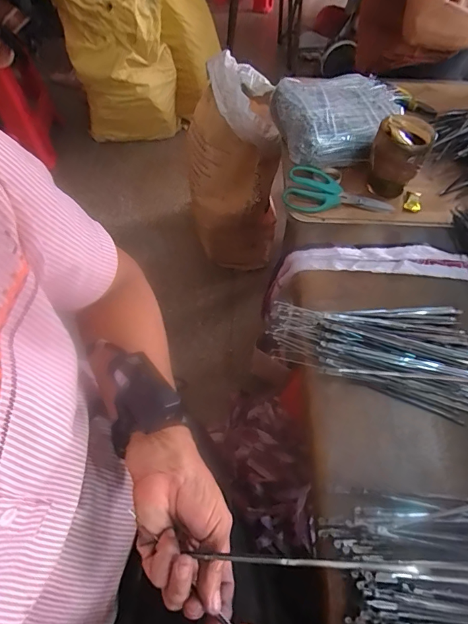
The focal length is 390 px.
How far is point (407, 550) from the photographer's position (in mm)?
362

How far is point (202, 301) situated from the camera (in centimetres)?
136.2

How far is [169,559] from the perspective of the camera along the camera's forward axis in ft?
0.937

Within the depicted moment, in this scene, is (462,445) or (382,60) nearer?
(462,445)

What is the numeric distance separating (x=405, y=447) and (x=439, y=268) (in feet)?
0.962

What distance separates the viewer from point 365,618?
1.117 feet

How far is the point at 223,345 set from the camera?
1.261 metres

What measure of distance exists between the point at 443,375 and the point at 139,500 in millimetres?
381

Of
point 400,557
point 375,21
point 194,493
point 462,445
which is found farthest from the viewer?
point 375,21

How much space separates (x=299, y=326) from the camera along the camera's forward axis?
51.3 cm

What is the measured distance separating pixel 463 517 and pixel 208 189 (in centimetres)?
105.5

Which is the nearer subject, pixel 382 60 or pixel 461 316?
pixel 461 316

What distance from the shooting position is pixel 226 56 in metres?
1.086

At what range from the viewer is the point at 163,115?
68.44 inches

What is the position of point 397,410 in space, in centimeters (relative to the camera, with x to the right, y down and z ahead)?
(19.4, 11.7, 46.3)

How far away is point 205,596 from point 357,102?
792 millimetres

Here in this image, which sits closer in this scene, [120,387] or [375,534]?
[120,387]

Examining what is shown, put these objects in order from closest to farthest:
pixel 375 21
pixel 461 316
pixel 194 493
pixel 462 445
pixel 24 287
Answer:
pixel 24 287 < pixel 194 493 < pixel 462 445 < pixel 461 316 < pixel 375 21

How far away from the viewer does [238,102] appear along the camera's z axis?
1.004m

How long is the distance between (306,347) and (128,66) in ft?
4.993

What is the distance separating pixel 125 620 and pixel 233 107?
1044 millimetres

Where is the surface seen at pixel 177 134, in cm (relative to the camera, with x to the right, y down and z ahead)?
(-27.9, -87.4, 193.3)

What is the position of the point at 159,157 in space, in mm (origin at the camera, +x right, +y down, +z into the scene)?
(-347, -723, 1836)
